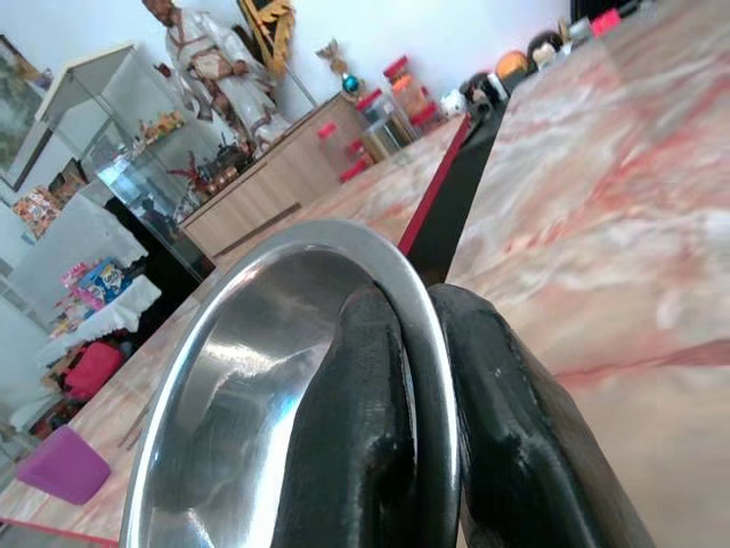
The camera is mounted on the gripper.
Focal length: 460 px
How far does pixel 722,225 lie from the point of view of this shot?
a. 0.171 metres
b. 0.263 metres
b
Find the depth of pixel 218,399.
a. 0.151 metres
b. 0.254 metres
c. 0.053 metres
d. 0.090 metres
a
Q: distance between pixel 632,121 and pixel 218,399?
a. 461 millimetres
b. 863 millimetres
a
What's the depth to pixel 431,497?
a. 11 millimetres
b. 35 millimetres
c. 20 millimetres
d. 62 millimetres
d
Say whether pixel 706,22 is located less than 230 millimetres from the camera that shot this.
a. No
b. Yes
a
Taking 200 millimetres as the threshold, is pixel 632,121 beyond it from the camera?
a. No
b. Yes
b
